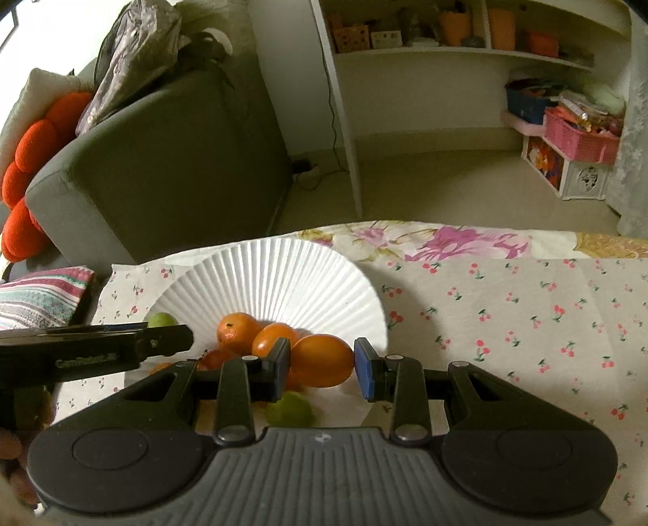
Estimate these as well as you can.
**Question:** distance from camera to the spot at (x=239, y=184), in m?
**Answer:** Roughly 0.650 meters

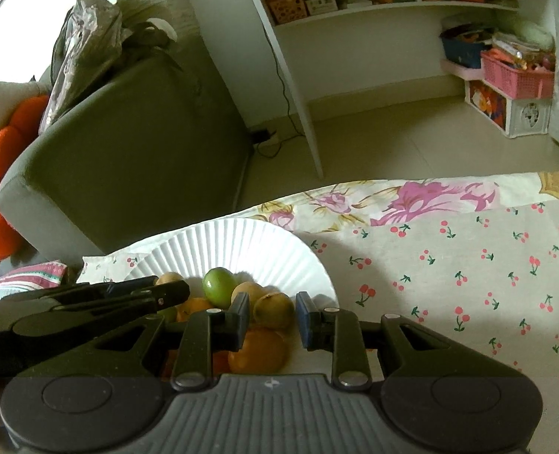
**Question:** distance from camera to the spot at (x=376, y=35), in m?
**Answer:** Roughly 0.810 meters

